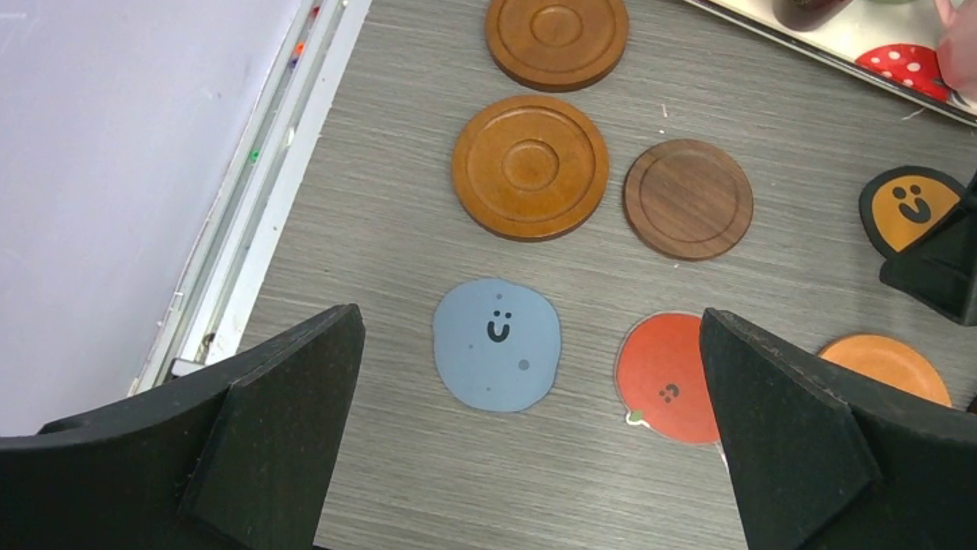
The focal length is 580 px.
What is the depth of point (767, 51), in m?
0.444
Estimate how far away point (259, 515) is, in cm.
9.5
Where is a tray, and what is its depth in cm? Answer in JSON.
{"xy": [875, 37], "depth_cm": 44.5}
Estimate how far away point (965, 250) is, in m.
0.305
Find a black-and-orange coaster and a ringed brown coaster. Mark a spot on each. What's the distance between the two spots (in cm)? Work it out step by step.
Black-and-orange coaster: at (911, 196), depth ≈ 40.5 cm
Ringed brown coaster: at (558, 14), depth ≈ 44.7 cm
Gap across the image ≈ 28.5 cm
Depth gap = 44.7 - 40.5 = 4.2 cm
Total distance = √(gap across the image² + depth gap²) = √(28.5² + 4.2²) = 28.8 cm
